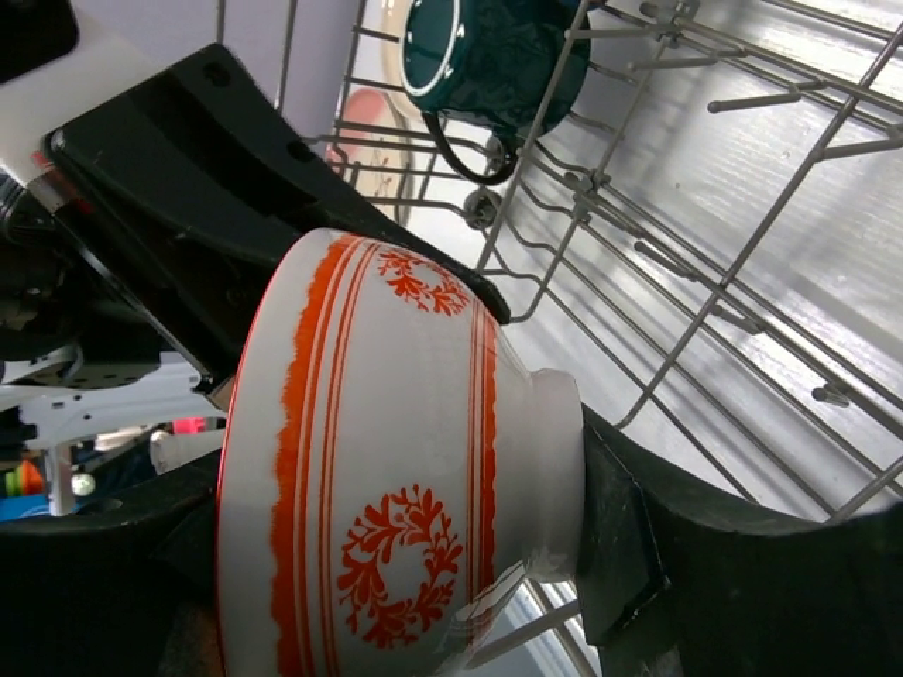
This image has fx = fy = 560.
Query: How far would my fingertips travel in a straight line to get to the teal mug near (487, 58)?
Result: 22.4 centimetres
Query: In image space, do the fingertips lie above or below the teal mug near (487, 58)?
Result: below
